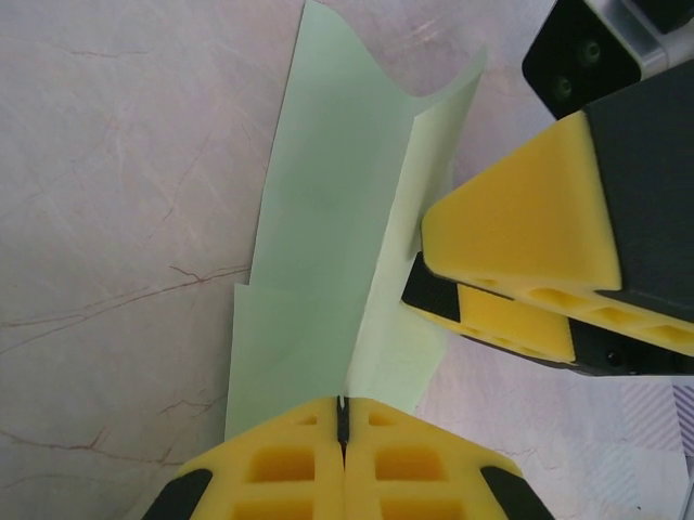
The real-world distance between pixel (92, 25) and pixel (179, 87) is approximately 21 mm.
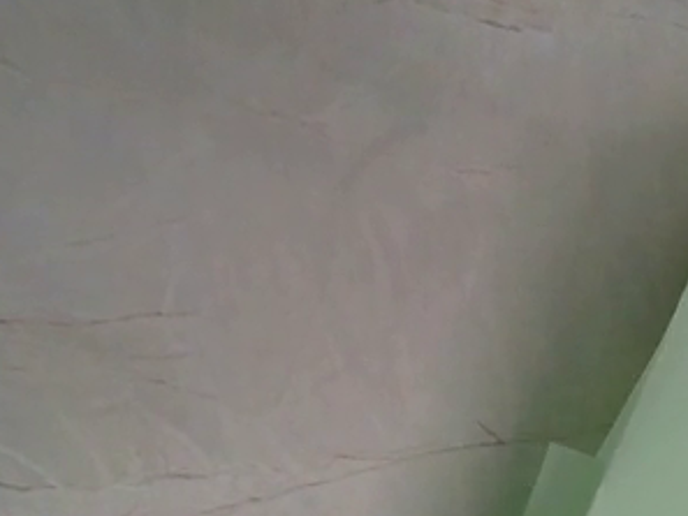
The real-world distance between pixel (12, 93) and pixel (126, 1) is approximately 21 mm.
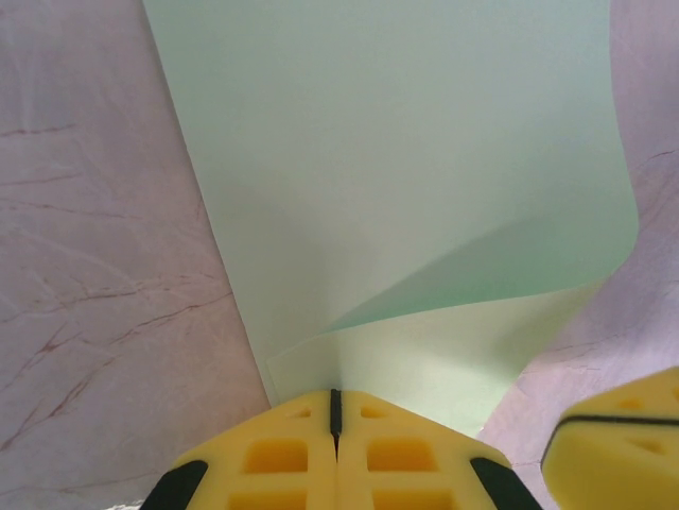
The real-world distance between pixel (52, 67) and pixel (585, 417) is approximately 107 mm.
